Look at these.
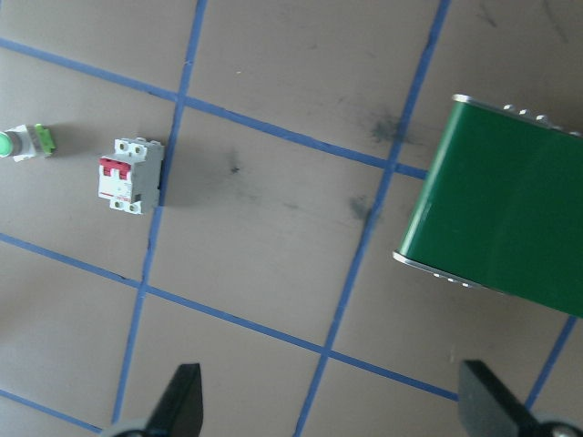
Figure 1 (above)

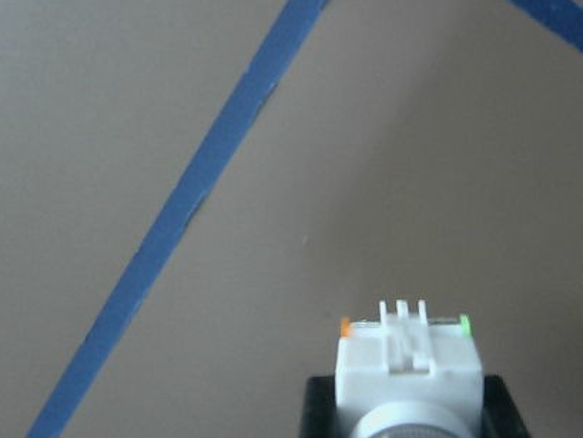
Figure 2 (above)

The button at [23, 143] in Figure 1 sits 46.8cm from the camera.
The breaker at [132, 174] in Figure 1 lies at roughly 43.2cm from the camera.
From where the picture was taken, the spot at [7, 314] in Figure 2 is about 23.3cm away.
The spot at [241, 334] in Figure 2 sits 21.7cm from the camera.
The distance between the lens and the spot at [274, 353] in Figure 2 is 21.6cm.
